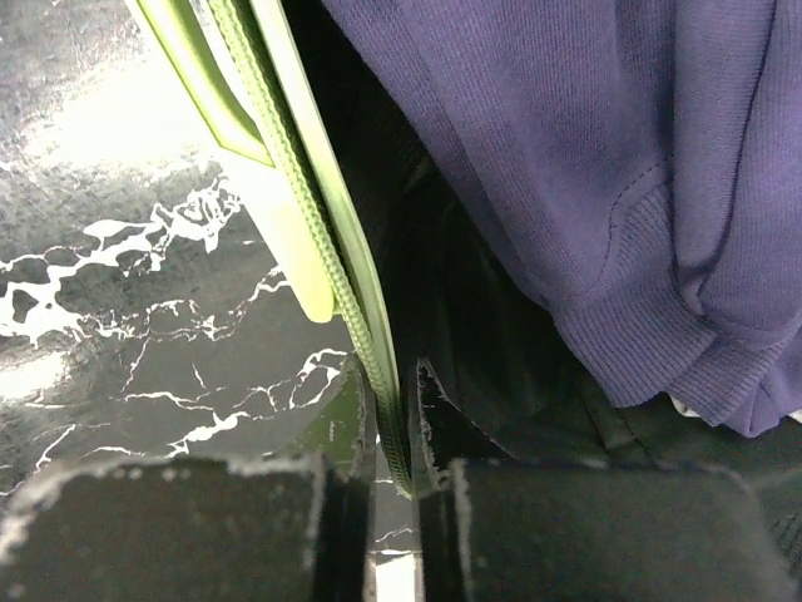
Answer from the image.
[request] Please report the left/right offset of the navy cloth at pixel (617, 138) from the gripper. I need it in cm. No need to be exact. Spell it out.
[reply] five centimetres right
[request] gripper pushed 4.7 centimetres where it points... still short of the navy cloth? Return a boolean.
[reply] false
